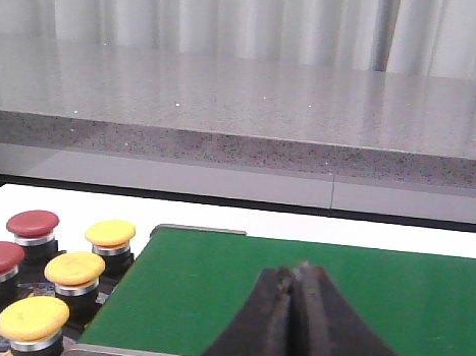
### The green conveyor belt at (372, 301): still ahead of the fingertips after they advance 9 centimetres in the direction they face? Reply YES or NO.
YES

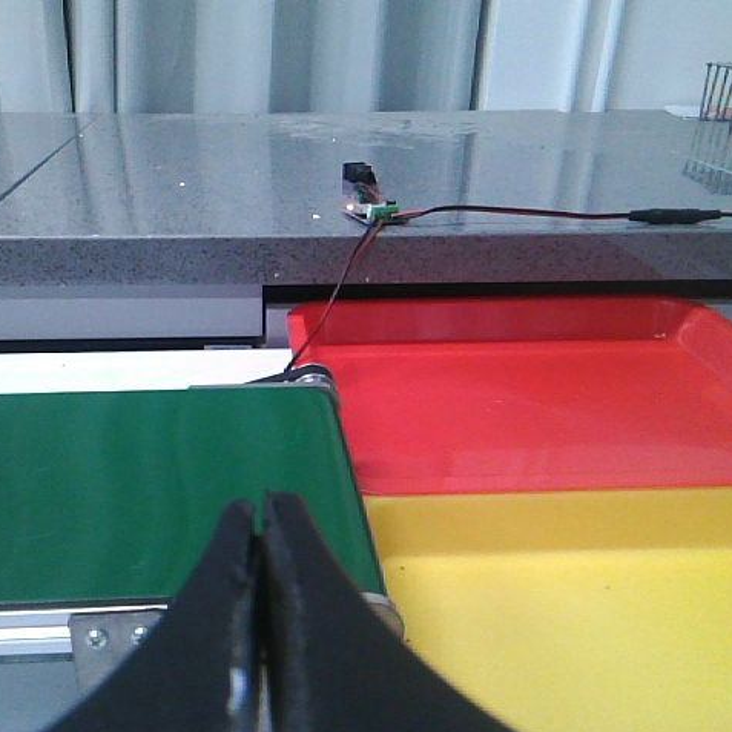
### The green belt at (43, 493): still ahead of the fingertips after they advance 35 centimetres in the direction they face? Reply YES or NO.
NO

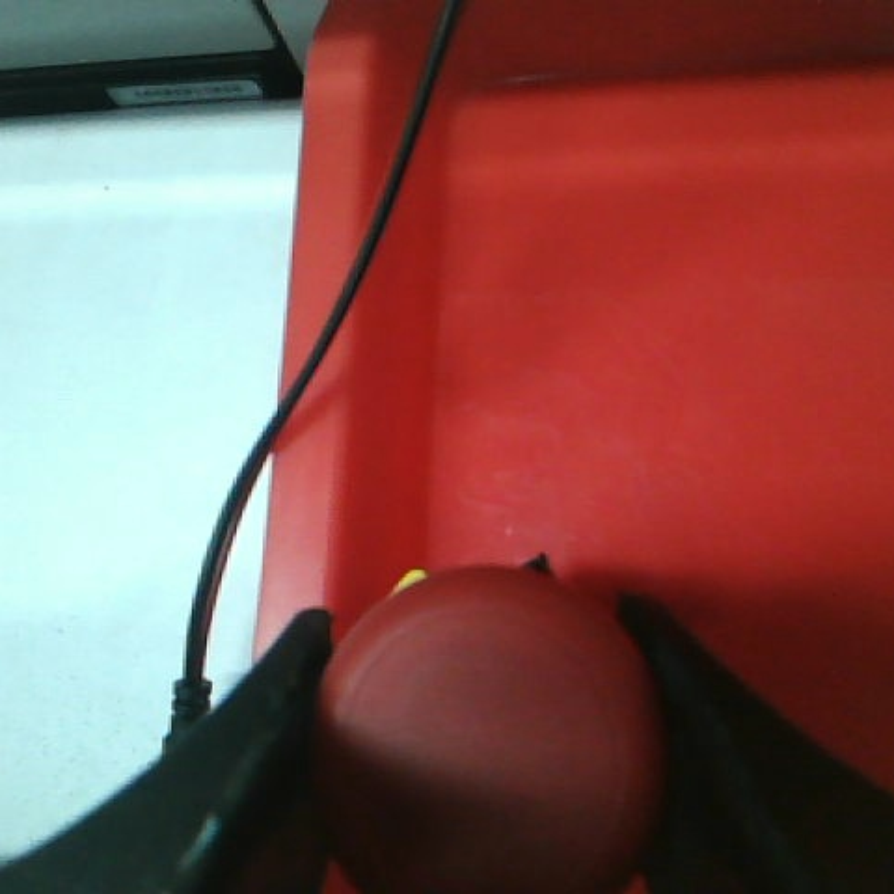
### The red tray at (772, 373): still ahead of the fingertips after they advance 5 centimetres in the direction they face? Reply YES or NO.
YES

